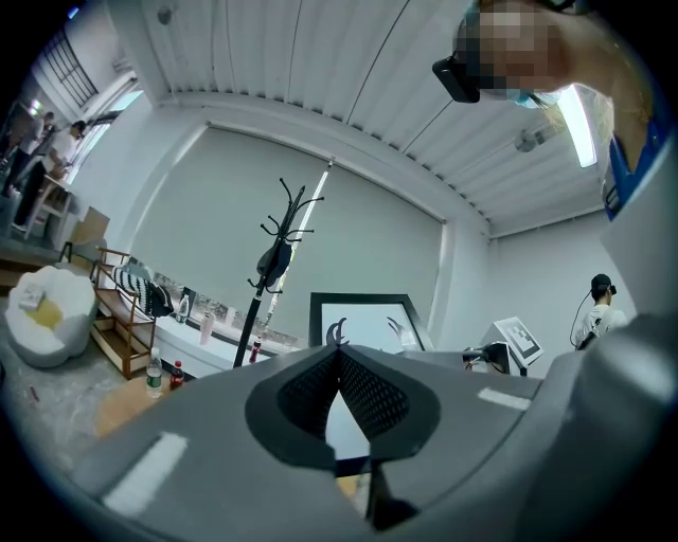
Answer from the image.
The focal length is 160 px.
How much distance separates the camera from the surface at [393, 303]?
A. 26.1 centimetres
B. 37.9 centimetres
A.
